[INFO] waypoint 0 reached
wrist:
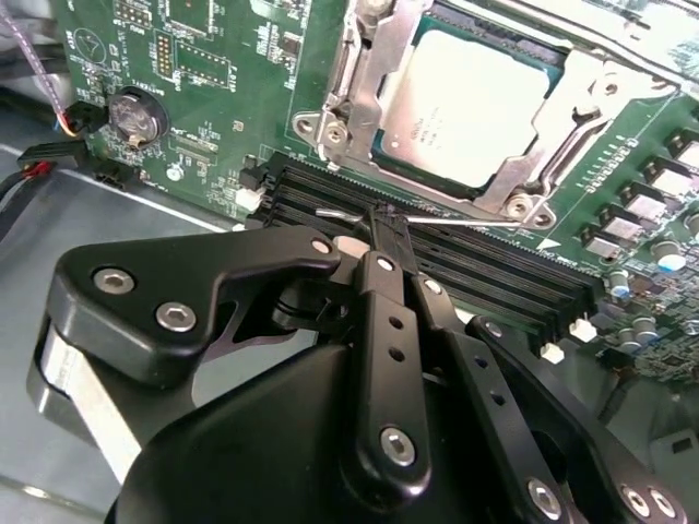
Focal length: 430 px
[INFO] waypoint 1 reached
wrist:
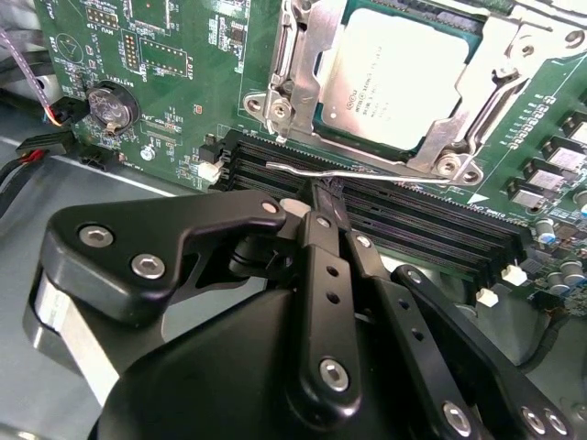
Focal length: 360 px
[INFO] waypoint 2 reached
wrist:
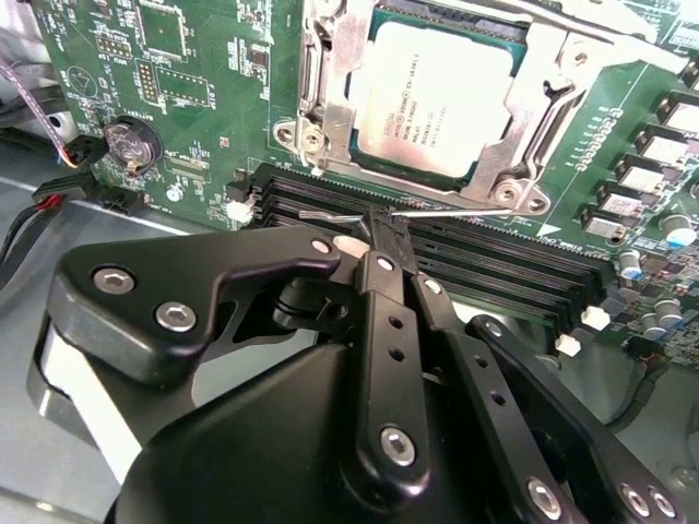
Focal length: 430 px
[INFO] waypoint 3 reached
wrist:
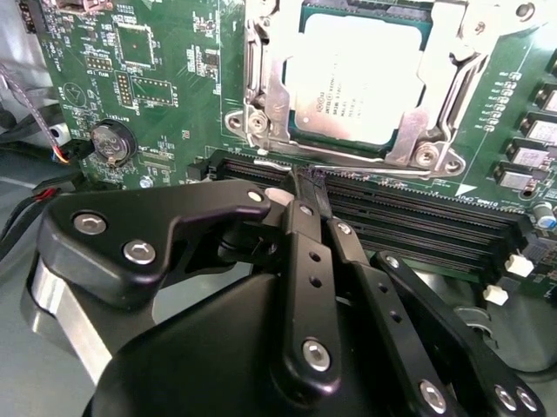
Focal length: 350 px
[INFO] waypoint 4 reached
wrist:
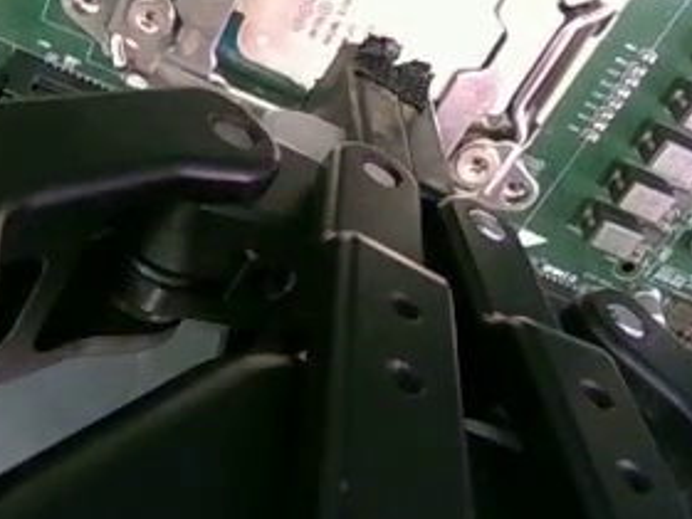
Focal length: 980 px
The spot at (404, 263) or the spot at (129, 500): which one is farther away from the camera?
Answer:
The spot at (404, 263)
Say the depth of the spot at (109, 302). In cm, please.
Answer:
11.0 cm
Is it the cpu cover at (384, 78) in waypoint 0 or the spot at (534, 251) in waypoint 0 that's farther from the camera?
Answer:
The spot at (534, 251) in waypoint 0
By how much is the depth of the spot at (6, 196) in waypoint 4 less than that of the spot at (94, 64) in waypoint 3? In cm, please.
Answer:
7.0 cm
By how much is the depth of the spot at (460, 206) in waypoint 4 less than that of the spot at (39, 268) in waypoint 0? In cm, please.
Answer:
3.2 cm
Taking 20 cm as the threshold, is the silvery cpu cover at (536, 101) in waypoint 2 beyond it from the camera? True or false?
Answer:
False
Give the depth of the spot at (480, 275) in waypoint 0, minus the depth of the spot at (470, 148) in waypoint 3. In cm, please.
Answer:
5.1 cm
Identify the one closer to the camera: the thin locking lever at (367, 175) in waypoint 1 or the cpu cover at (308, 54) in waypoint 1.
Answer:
The cpu cover
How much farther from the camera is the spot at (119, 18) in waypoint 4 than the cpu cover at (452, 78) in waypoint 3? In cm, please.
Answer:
6.2 cm
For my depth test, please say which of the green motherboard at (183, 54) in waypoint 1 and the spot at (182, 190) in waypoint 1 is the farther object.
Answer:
The spot at (182, 190) in waypoint 1
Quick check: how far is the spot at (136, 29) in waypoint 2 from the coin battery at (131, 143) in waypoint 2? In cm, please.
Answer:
4.6 cm
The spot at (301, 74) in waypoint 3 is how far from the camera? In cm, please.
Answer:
12.7 cm
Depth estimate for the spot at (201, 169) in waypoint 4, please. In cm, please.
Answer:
10.4 cm
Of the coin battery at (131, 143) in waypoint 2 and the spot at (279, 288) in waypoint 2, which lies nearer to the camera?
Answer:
The spot at (279, 288) in waypoint 2
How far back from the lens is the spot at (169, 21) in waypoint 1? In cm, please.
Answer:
13.6 cm
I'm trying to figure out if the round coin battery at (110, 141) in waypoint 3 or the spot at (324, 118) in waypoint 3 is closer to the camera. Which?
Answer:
The spot at (324, 118) in waypoint 3
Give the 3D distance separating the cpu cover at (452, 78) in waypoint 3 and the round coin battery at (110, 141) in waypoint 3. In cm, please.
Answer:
15.6 cm
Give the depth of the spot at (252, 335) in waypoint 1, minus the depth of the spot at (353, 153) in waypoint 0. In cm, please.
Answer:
-7.9 cm
